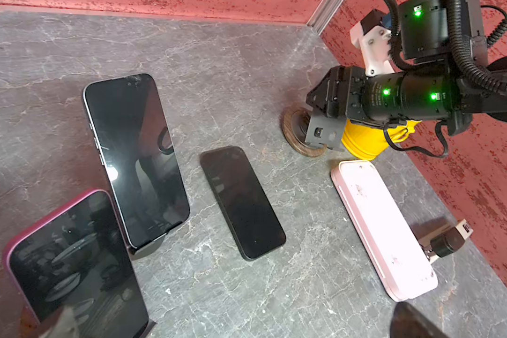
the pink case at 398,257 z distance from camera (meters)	0.454
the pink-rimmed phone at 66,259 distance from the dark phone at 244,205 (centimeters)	24.8
